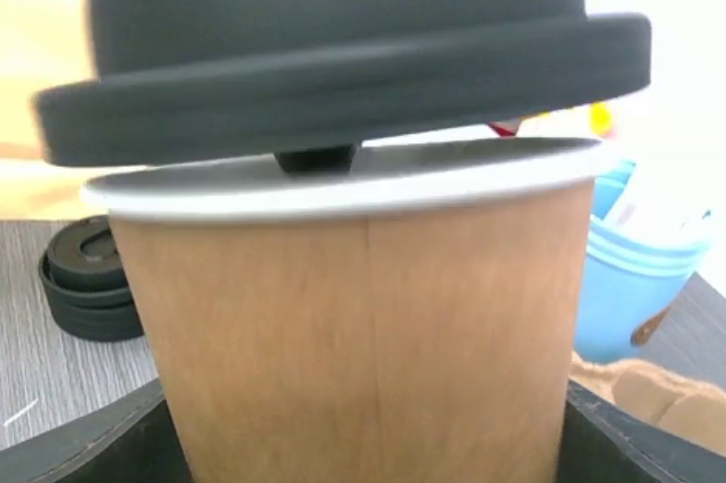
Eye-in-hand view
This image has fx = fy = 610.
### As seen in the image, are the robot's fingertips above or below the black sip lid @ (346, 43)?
Below.

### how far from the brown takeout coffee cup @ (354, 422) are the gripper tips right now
68 mm.

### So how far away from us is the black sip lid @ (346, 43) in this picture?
60 mm.

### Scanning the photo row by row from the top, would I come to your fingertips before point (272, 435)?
Yes.

